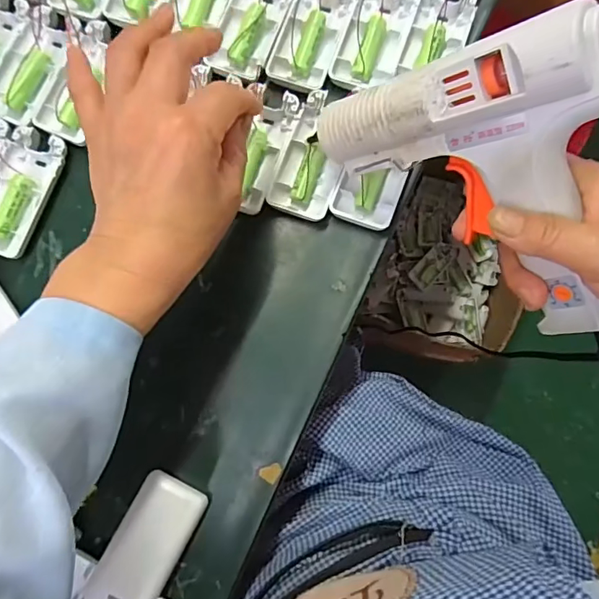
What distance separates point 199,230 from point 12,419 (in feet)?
0.39

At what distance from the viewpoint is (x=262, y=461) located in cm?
34.3

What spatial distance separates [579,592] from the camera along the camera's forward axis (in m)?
0.22

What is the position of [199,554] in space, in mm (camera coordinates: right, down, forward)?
(-67, 172, 341)

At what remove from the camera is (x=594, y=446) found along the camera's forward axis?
3.240ft

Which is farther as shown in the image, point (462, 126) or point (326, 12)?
point (326, 12)

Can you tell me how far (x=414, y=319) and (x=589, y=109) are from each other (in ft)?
2.36

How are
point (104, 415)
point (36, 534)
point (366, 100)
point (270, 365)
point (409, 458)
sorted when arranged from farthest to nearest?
point (409, 458)
point (270, 365)
point (366, 100)
point (104, 415)
point (36, 534)

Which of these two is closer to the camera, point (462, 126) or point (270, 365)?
point (462, 126)

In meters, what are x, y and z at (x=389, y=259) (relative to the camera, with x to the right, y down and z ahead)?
(0.162, -0.071, 0.875)

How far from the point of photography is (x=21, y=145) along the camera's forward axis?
0.38 m

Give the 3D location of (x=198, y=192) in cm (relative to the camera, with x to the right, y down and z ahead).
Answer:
(-5.1, -5.4, 25.3)

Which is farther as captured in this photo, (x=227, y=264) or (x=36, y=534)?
(x=227, y=264)

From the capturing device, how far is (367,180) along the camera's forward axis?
352 millimetres

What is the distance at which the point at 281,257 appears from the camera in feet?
1.20

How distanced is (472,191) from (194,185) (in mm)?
157

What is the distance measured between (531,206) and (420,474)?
0.873 ft

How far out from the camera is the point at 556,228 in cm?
23.6

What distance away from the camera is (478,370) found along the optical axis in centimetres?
103.3

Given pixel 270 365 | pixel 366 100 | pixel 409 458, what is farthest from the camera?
pixel 409 458

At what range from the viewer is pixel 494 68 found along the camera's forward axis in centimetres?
23.3

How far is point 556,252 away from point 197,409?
250 millimetres

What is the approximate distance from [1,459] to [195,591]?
0.592 feet
